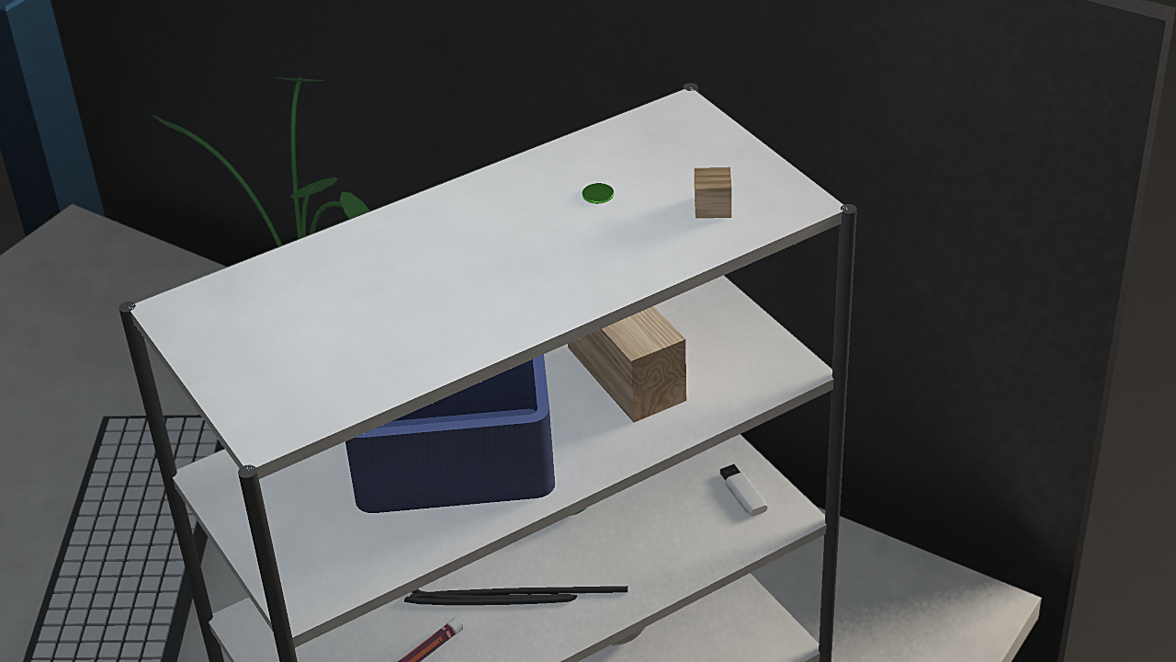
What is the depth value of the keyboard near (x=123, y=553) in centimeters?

173

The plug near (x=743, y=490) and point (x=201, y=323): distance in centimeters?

43

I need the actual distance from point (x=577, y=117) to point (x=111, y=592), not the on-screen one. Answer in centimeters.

59

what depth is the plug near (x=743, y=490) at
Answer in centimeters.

137

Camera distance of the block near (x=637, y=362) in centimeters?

122

